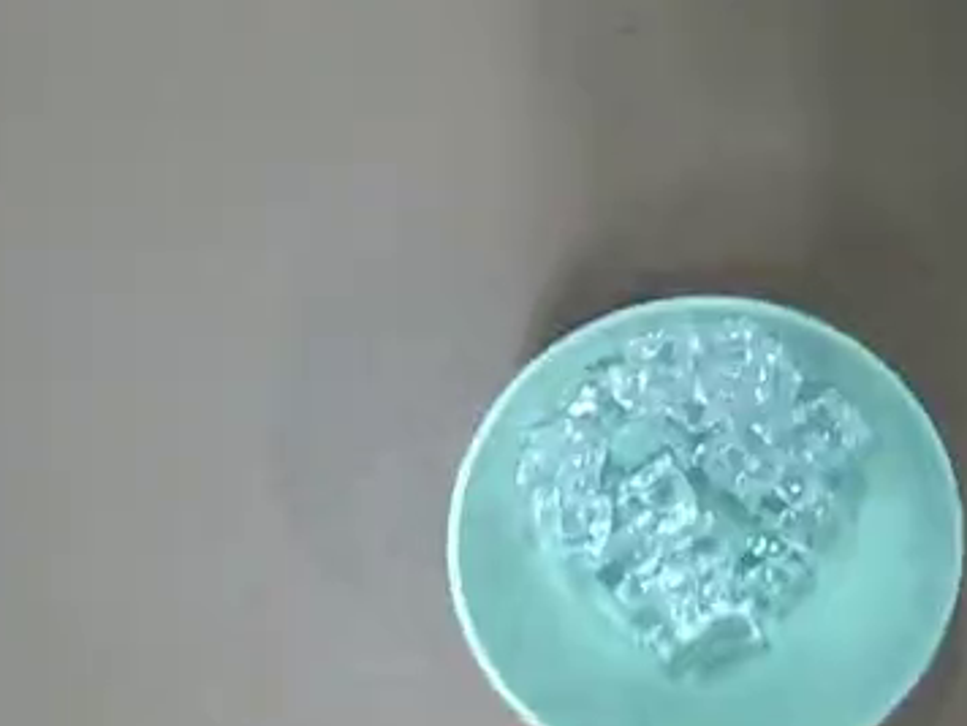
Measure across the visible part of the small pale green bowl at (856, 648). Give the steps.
Physical size ≈ 13.5 cm
Opposite edges: (449, 543), (962, 543)
Apparent size = 962 - 449 = 513 px
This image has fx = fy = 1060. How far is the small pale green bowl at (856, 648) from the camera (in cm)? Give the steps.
Depth = focal length · physical size / apparent size = 1060 · 13.5 / 513 = 27.9 cm
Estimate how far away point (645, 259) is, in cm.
30.7
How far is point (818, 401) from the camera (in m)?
0.291
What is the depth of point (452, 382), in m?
0.317
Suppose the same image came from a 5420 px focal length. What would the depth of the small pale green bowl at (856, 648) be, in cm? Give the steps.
Depth = focal length · physical size / apparent size = 5420 · 13.5 / 513 = 142.6 cm
